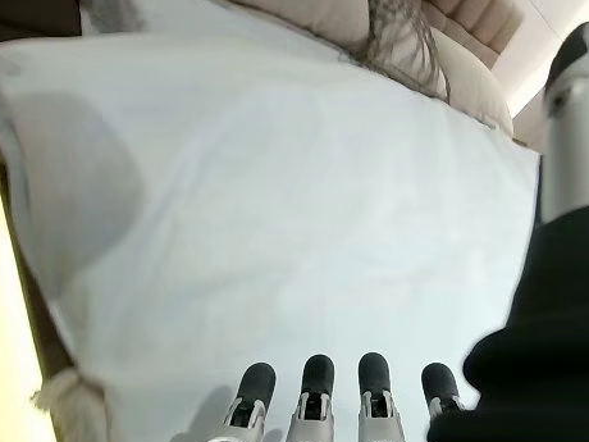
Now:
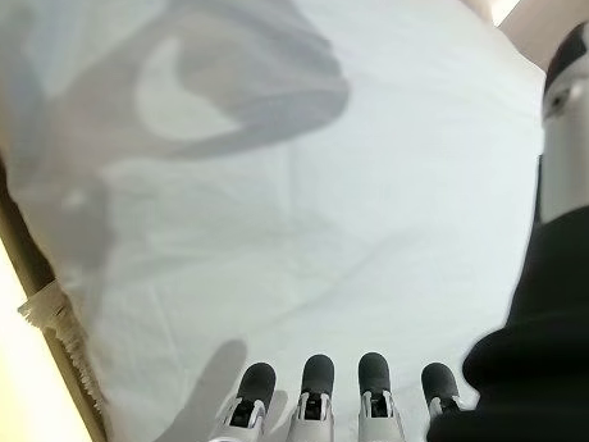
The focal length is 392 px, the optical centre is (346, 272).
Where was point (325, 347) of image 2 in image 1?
out of view
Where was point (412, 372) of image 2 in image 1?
out of view
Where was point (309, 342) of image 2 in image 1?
out of view
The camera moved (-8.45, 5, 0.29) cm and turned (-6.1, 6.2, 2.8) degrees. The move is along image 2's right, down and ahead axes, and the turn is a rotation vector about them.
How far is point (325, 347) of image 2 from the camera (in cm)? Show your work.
Match in image 1: out of view, so can't triangulate
Estimated depth: about 28.7 cm
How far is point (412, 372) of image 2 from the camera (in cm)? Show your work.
Match in image 1: out of view, so can't triangulate
Estimated depth: about 29.4 cm
